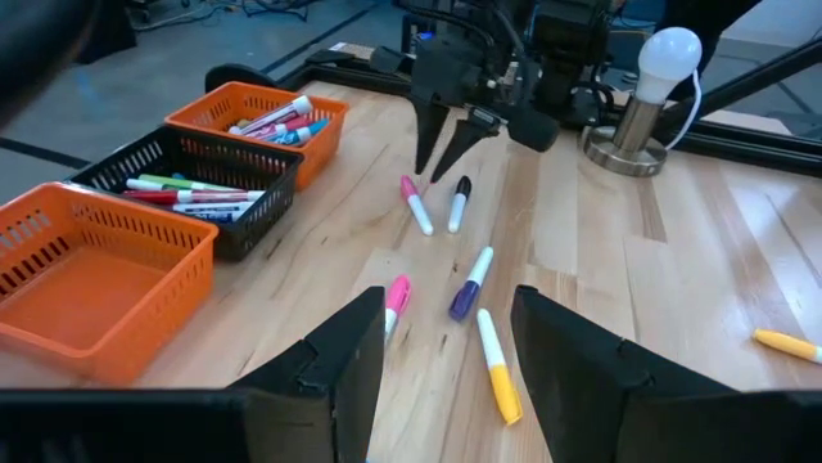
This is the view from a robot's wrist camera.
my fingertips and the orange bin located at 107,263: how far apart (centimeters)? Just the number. 33.4
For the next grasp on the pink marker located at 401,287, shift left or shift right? left
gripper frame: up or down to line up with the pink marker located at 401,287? down
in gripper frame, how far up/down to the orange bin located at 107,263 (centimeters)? 7.7 down
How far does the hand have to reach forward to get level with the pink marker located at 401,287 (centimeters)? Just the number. 19.2
